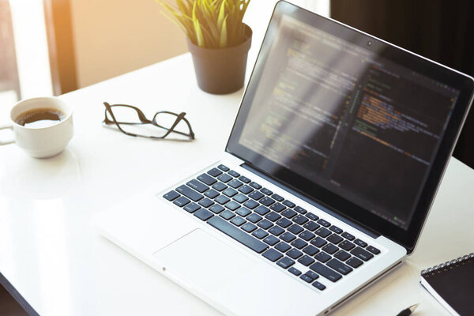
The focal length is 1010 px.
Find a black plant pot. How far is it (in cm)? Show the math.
Pixel: (221, 65)
Edge pixels: (197, 79), (250, 47)
Size in pixels = √((250 - 197)² + (79 - 47)²) = 62 px
True size ≈ 9.6 cm
Distance from the camera = focal length × true size / size in pixels = 1010 × 9.6 / 62 = 156.4 cm
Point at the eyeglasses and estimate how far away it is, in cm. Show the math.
Pixel: (144, 125)
Edge pixels: (104, 115), (193, 133)
Size in pixels = √((193 - 104)² + (133 - 115)²) = 91 px
True size ≈ 13.6 cm
Distance from the camera = focal length × true size / size in pixels = 1010 × 13.6 / 91 = 150.9 cm
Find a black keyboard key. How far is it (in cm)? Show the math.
Pixel: (325, 272)
Edge pixels: (312, 265), (340, 278)
Size in pixels = √((340 - 312)² + (278 - 265)²) = 31 px
True size ≈ 3.6 cm
Distance from the camera = focal length × true size / size in pixels = 1010 × 3.6 / 31 = 117.3 cm
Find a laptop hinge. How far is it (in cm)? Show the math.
Pixel: (311, 201)
Edge pixels: (242, 164), (379, 235)
Size in pixels = √((379 - 242)² + (235 - 164)²) = 154 px
True size ≈ 19.5 cm
Distance from the camera = focal length × true size / size in pixels = 1010 × 19.5 / 154 = 127.9 cm
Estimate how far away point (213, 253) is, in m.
1.232
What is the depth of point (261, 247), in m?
1.234
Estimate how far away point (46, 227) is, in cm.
129.6
